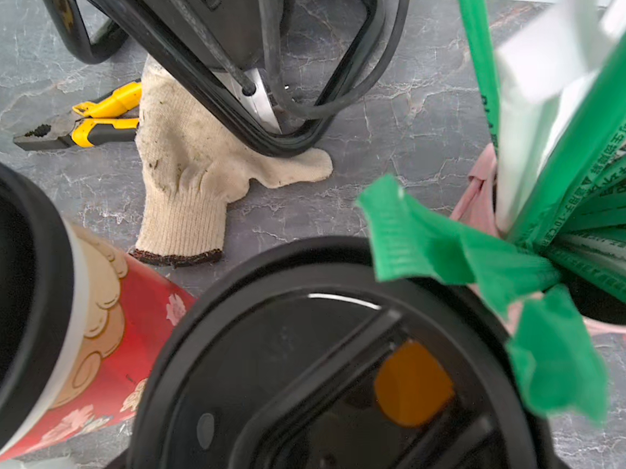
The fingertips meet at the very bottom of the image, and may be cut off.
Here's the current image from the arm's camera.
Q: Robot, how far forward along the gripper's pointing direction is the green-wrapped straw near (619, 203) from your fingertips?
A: Estimated 3.9 inches.
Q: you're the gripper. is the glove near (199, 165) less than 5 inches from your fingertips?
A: No.
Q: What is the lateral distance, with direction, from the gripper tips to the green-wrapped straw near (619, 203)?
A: It's 5.1 inches to the right.
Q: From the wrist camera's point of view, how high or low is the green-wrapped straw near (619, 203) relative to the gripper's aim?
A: That's 1.3 inches up, gripper frame.
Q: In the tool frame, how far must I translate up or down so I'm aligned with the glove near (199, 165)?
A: Move 0.8 inches up.
